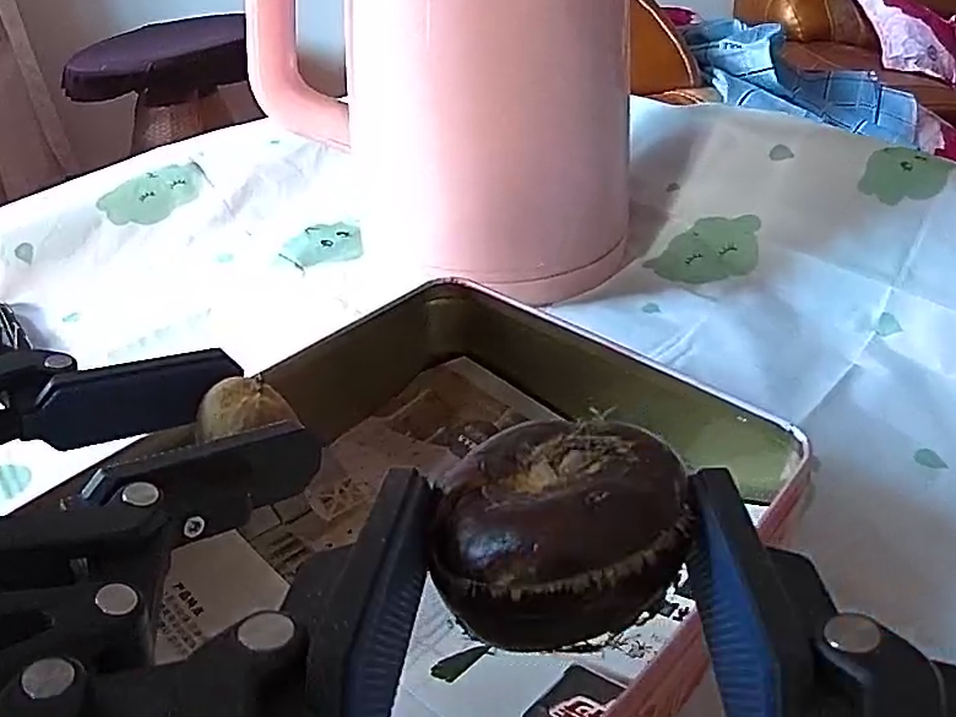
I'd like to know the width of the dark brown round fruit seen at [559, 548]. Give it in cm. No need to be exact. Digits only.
4
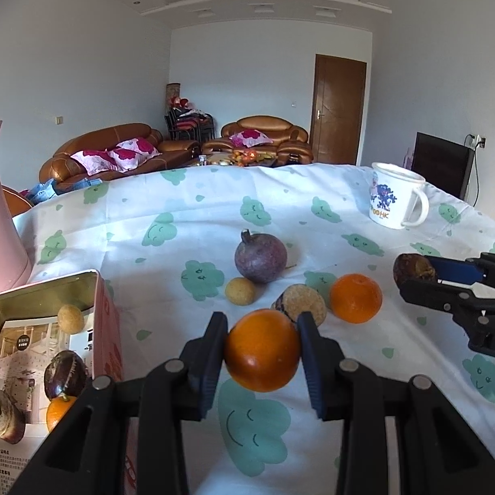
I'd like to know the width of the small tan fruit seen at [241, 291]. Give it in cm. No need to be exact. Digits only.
3
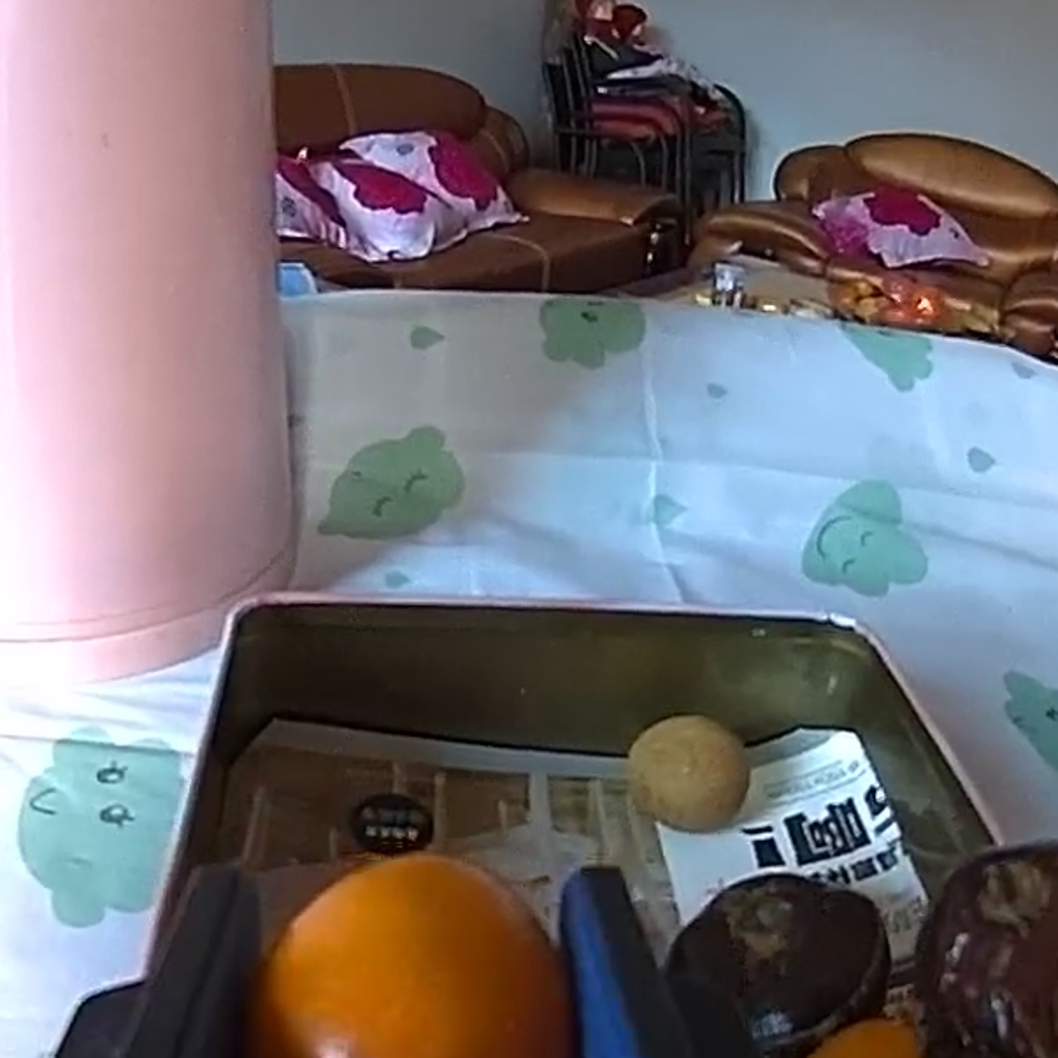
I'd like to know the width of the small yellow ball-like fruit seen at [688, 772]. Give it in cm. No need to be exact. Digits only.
3
